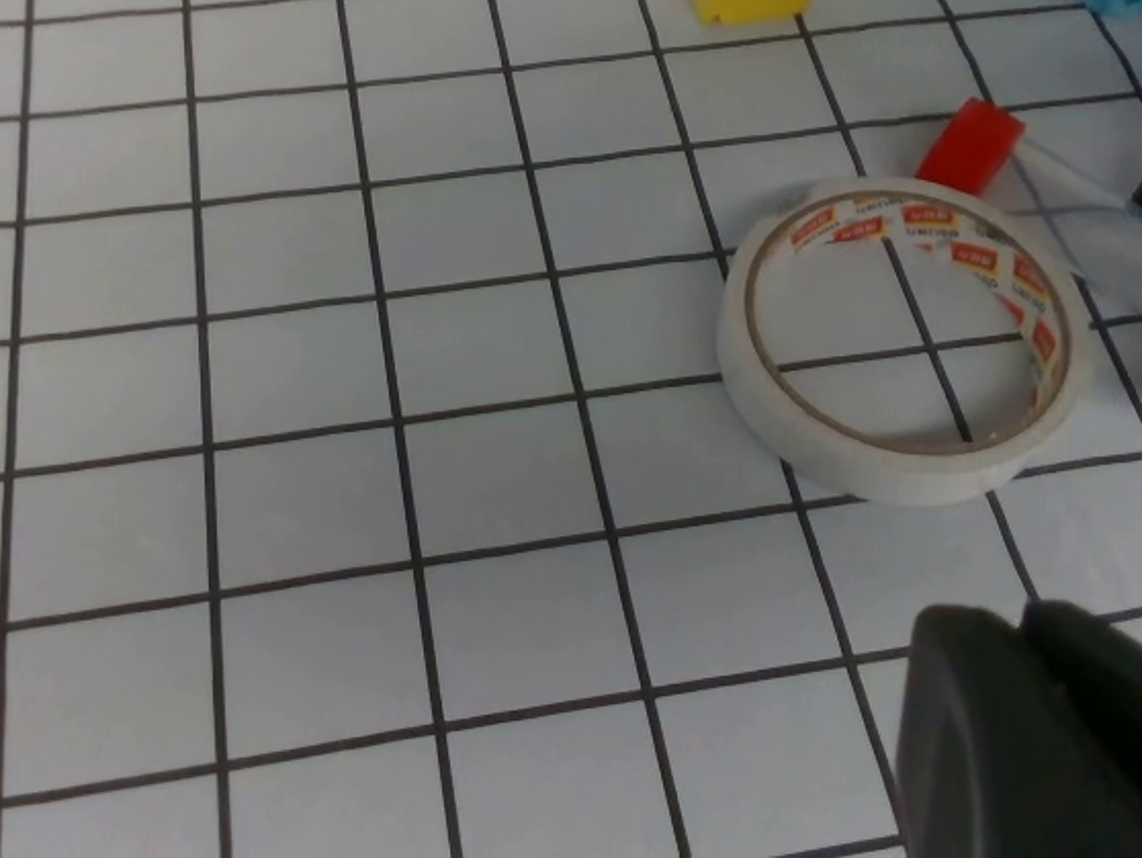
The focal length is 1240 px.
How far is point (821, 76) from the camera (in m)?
0.414
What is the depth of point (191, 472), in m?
0.329
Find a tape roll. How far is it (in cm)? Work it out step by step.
Position in the image: (930, 218)
Endpoints: (753, 227), (1035, 447)
Size in pixels = sqrt((1035 - 753)^2 + (447 - 227)^2) = 358 px
True size ≈ 9.5 cm
Depth = focal length * true size / size in pixels = 1240 * 9.5 / 358 = 32.9 cm
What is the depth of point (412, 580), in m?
0.314
